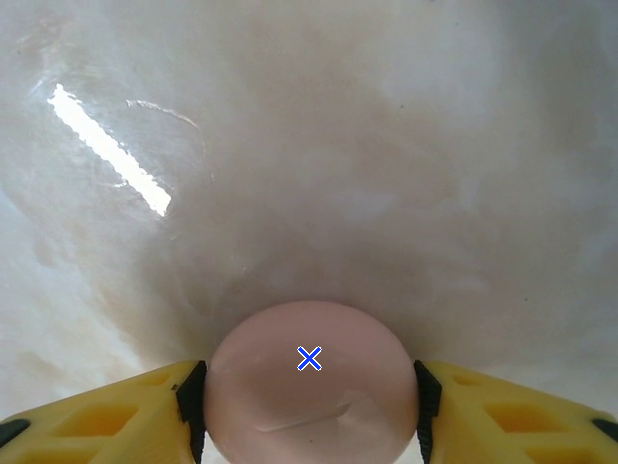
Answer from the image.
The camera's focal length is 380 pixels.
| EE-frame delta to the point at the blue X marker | Left: 1 mm, up: 16 mm and back: 9 mm. |
